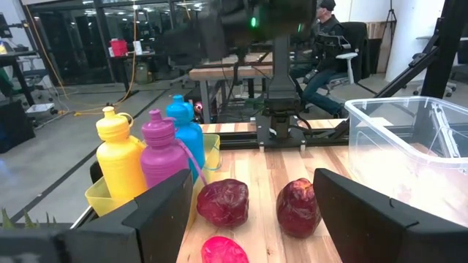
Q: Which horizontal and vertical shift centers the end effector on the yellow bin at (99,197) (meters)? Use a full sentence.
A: Depth aside, aligning with the yellow bin at (99,197) needs a move of 0.251 m left and 0.191 m down.
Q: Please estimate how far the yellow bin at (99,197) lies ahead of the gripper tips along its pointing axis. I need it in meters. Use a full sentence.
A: Measured along the approach axis, the fingertips are short of the yellow bin at (99,197) by 0.252 m.
